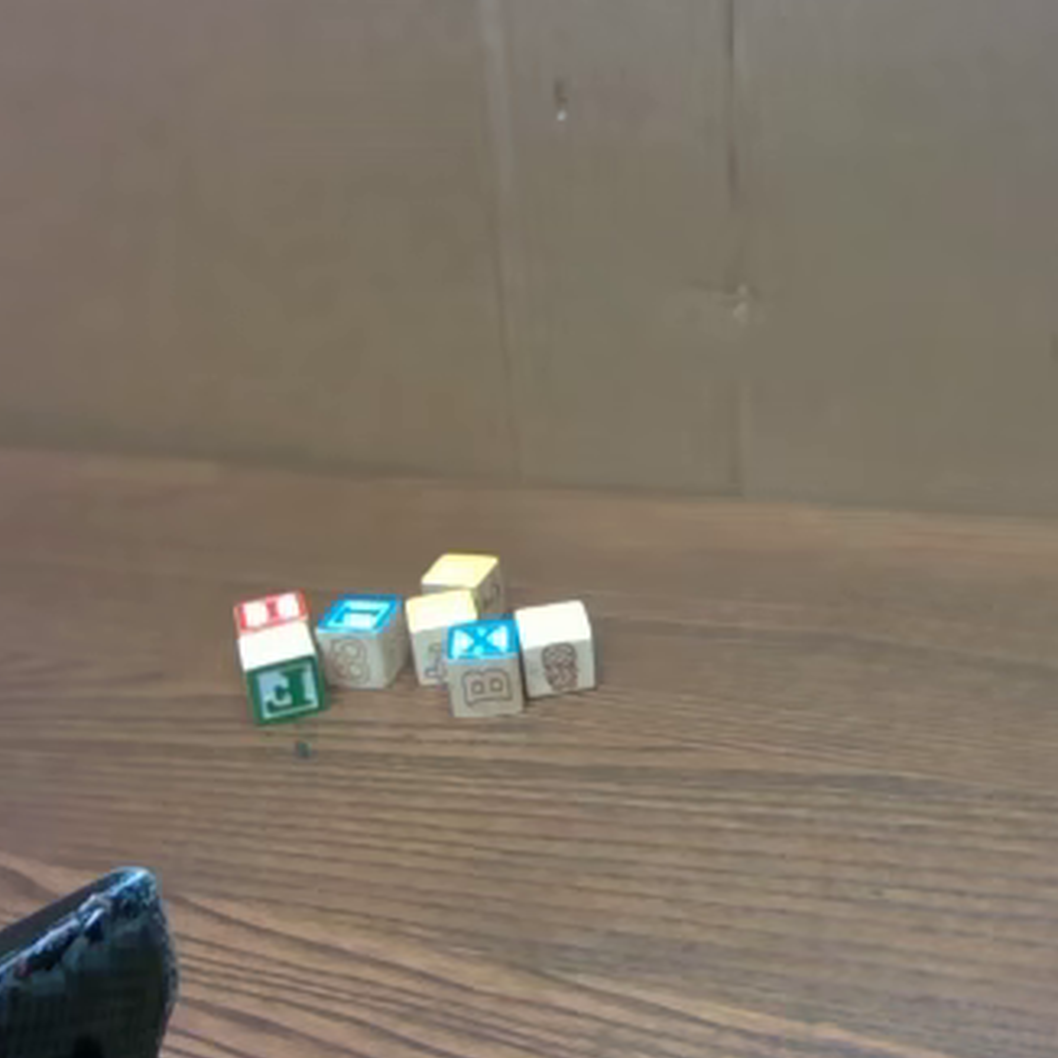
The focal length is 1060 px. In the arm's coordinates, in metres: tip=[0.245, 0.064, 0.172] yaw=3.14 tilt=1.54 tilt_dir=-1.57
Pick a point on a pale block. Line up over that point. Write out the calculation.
Pale block: pixel (462, 569)
Where the gripper would land: below the image
Error right in the image: about -0.113 m
Error up in the image: about 0.384 m
Image right, in the arm's axes = (cos(yaw), sin(yaw)) = (cos(3.14), sin(3.14)) = (-1.000, 0.002)
Image up, in the arm's axes = (-sin(yaw), cos(yaw)) = (-0.002, -1.000)
Move = error right * image right + error up * image up = -0.113 * (-1.000, 0.002) + 0.384 * (-0.002, -1.000) = (0.112, -0.384) m
Goal = tip + move = (0.245, 0.064) + (0.112, -0.384) = (0.357, -0.320) m
Length of the move = sqrt(0.112^2 + (-0.384)^2) = 0.400 m
Lined up before the move (within 0.02 m)? 0.400 >= 0.02, so no
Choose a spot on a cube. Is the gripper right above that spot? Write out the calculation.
Cube: pixel (556, 631)
Where the gripper would land: below the image
Error right in the image: about -0.060 m
Error up in the image: about 0.322 m
Image right, in the arm's axes = (cos(yaw), sin(yaw)) = (cos(3.14), sin(3.14)) = (-1.000, 0.002)
Image up, in the arm's axes = (-sin(yaw), cos(yaw)) = (-0.002, -1.000)
Move = error right * image right + error up * image up = -0.060 * (-1.000, 0.002) + 0.322 * (-0.002, -1.000) = (0.059, -0.322) m
Goal = tip + move = (0.245, 0.064) + (0.059, -0.322) = (0.304, -0.258) m
Length of the move = sqrt(0.059^2 + (-0.322)^2) = 0.327 m
Lined up (within 0.02 m)? 0.327 >= 0.02, so no
